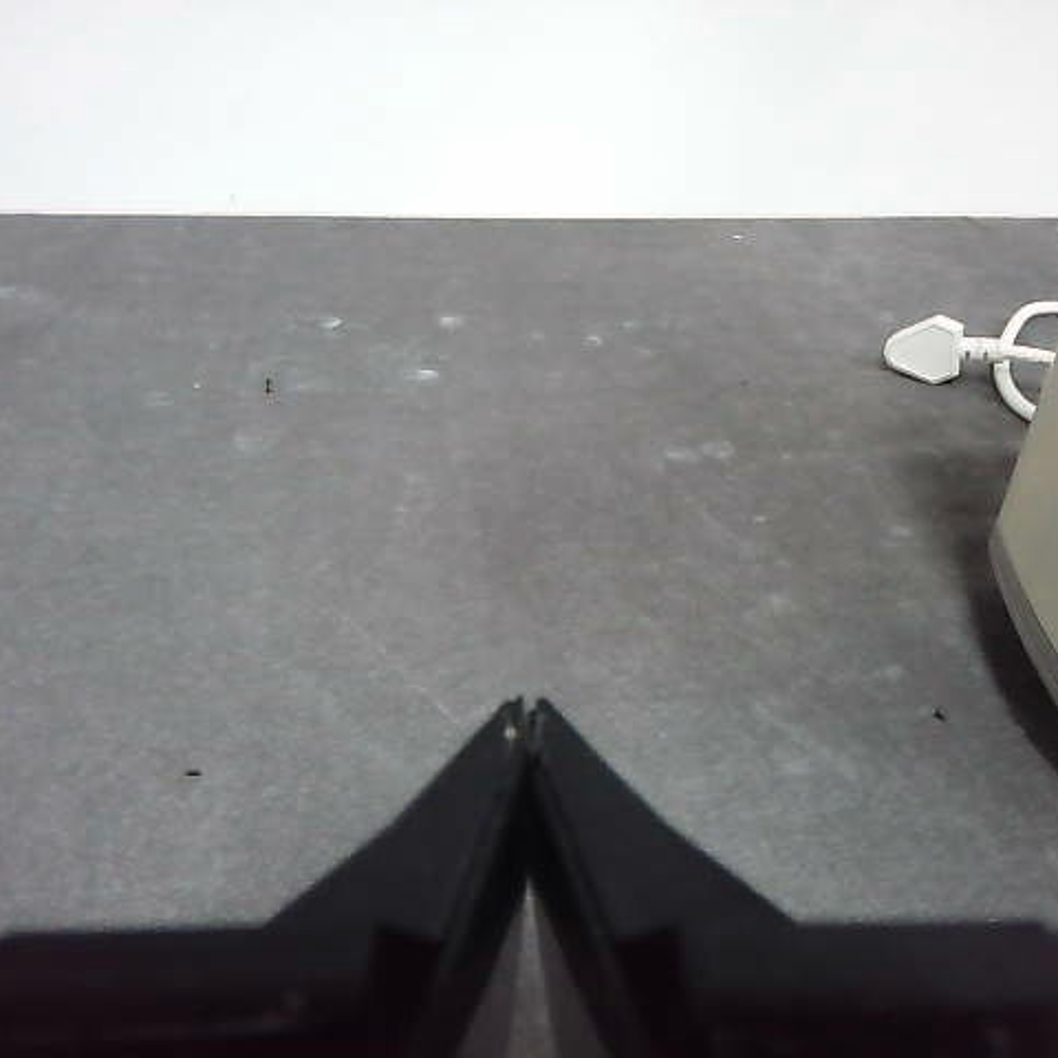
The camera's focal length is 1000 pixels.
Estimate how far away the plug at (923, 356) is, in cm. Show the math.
Real size ≈ 3.0 cm
Opposite edges: (923, 320), (923, 380)
Size in pixels = 380 - 320 = 60 px
Distance = focal length * real size / size in pixels = 1000 * 3.0 / 60 = 50.0 cm
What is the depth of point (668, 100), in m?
0.704
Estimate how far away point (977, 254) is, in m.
0.690
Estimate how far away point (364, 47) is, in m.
0.664
